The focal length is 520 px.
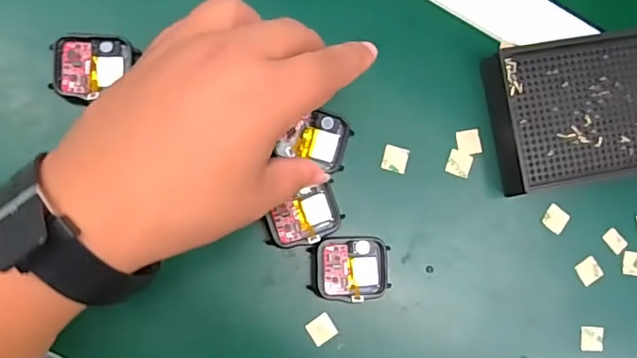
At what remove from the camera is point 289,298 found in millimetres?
310

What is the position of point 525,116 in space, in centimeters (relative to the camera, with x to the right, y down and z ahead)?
(12.9, -3.9, 33.3)

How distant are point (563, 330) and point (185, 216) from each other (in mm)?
266

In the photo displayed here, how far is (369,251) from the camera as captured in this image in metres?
0.307

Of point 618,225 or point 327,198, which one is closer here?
point 327,198

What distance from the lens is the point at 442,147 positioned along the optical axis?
335mm

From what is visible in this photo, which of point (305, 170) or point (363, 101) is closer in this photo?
point (305, 170)

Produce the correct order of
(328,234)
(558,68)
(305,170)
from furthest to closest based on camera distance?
(558,68)
(328,234)
(305,170)

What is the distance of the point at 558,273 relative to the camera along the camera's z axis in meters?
0.340

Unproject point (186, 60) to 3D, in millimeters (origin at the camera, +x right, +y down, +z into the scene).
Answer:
(-54, -48, 214)

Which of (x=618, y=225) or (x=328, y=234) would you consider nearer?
(x=328, y=234)

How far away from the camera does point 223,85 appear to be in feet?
0.681

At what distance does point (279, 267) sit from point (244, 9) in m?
0.148

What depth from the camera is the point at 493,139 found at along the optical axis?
1.119ft

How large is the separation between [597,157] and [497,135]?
6.4cm

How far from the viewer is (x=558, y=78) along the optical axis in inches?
13.33

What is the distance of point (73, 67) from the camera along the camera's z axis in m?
0.295

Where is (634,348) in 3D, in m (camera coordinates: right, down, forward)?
(0.210, 0.113, 0.343)

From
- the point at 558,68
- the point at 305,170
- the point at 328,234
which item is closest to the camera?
the point at 305,170

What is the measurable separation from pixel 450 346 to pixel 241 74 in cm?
21.9

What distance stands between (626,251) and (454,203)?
124 millimetres

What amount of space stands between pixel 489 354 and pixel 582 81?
18.4 cm

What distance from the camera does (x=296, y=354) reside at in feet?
1.005
